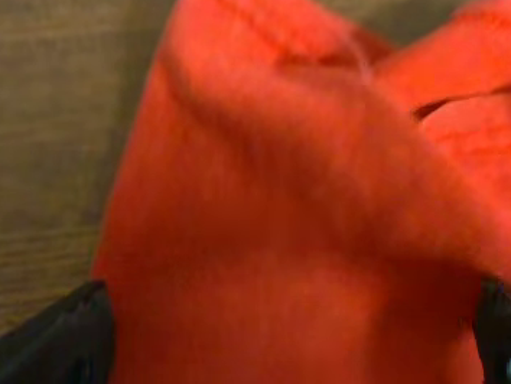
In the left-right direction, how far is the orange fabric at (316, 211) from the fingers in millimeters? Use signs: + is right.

6

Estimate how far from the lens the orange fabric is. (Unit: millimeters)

116

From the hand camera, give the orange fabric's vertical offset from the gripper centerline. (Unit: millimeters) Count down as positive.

-5

